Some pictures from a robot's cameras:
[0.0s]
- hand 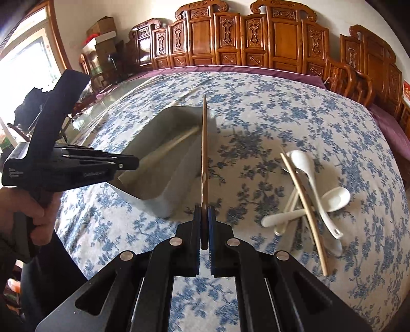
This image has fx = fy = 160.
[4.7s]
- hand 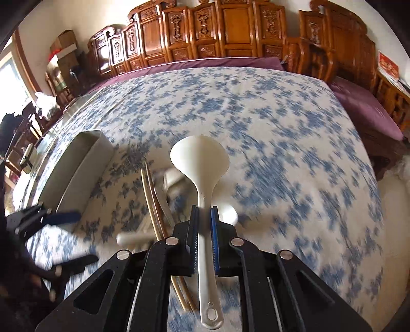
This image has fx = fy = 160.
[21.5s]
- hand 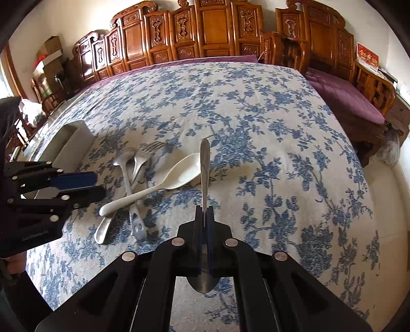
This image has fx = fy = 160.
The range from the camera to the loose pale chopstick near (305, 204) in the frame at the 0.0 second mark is 7.0 inches.
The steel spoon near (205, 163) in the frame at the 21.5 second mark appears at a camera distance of 5.9 inches.
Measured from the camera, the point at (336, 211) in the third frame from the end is 6.8 inches away.
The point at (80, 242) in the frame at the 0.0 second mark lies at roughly 7.9 inches from the camera.
